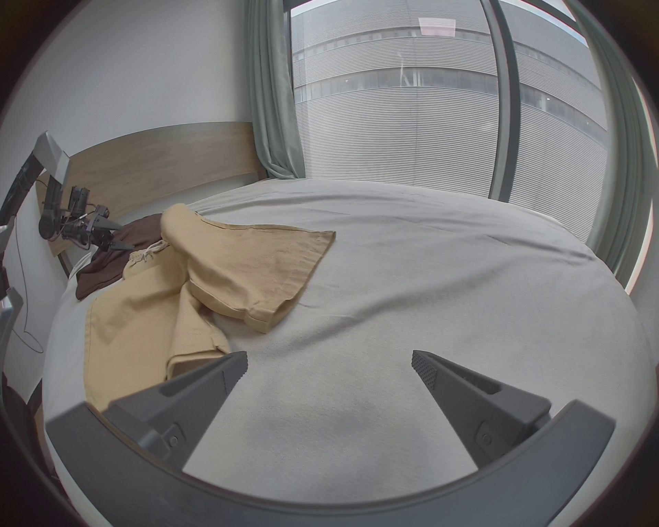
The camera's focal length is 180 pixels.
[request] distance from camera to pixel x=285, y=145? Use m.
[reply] 1.089
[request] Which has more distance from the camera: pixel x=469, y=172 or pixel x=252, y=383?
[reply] pixel x=469, y=172
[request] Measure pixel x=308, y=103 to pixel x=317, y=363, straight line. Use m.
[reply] 1.531
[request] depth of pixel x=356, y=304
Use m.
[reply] 0.177
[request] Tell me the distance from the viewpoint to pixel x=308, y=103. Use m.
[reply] 1.015
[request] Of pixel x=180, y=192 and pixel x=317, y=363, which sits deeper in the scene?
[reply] pixel x=180, y=192
